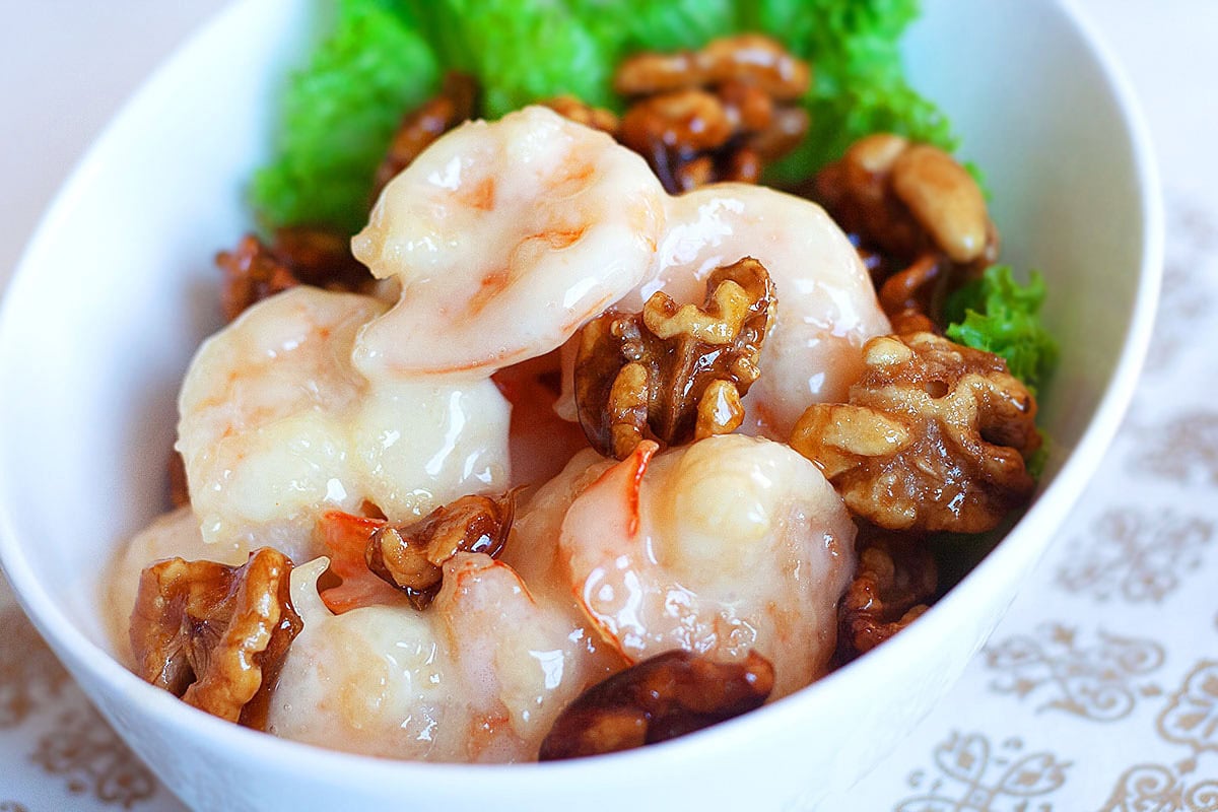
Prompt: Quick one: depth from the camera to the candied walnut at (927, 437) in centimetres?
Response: 25.1

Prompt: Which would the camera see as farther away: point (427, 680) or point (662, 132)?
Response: point (662, 132)

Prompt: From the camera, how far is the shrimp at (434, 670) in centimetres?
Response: 23.4

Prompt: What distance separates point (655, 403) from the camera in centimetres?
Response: 25.0

